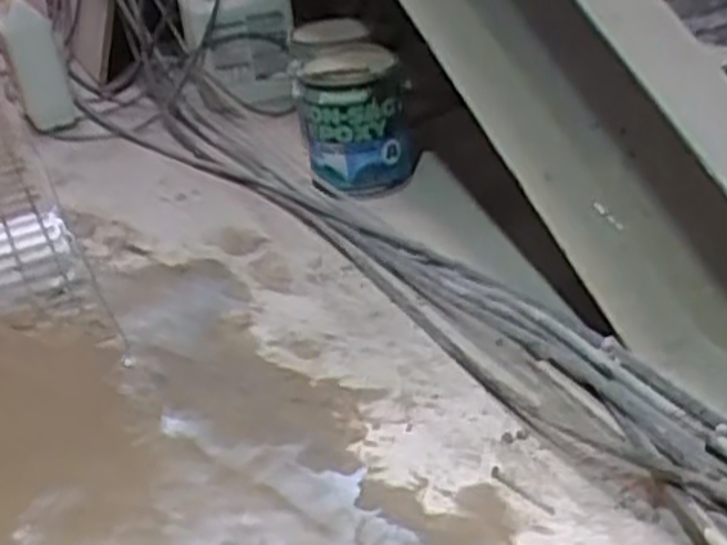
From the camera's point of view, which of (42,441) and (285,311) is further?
(285,311)

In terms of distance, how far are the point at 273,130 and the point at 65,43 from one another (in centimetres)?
115.6

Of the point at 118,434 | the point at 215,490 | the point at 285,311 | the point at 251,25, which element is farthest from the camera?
the point at 251,25

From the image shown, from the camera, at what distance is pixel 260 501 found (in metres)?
0.879

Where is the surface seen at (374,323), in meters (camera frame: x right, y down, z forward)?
(0.013, 0.062, 1.125)

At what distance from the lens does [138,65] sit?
6.736ft

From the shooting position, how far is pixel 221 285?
1.275m

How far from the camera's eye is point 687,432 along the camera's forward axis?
2.614 ft

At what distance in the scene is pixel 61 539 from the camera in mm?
852

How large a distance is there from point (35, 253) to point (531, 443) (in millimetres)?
915

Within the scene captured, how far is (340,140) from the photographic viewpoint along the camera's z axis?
4.800ft

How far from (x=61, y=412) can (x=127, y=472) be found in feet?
0.530

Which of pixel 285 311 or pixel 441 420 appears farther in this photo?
pixel 285 311

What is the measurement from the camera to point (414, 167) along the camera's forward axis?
152.7 centimetres

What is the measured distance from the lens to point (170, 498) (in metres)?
0.901

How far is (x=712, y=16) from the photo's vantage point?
100.4 centimetres

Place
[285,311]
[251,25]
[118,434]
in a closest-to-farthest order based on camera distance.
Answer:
1. [118,434]
2. [285,311]
3. [251,25]

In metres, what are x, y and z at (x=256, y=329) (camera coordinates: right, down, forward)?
(-0.136, 0.073, 1.173)

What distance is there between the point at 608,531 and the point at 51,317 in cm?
78.5

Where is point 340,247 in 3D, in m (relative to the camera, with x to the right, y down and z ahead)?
(-0.033, -0.036, 1.326)

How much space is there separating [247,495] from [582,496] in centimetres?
31.5

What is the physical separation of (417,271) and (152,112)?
3.237ft

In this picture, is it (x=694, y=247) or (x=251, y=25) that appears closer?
(x=694, y=247)
